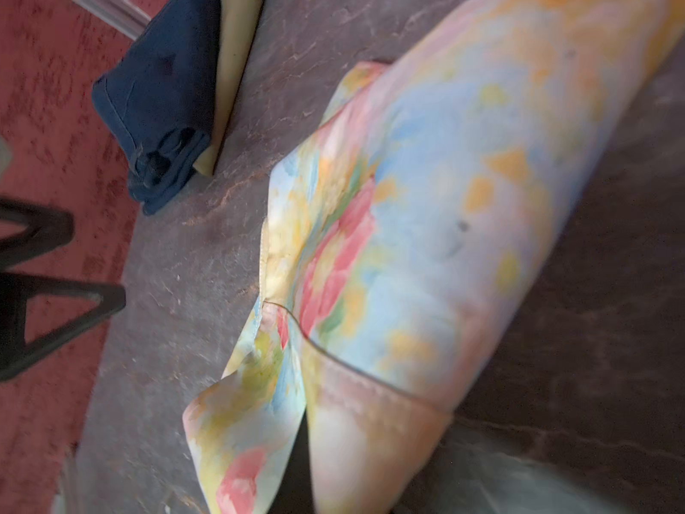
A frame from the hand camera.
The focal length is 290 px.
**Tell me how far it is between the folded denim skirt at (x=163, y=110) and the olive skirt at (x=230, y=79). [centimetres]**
roughly 7.8 centimetres

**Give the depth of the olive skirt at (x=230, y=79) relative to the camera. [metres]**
Its depth is about 0.310 metres.

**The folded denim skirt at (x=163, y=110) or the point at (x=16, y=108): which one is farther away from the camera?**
That's the point at (x=16, y=108).

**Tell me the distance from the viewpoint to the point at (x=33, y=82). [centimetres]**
Close to 41.4 centimetres.

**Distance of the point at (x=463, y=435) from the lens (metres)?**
Approximately 0.127 metres.

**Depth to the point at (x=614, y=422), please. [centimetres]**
Roughly 10.2 centimetres.

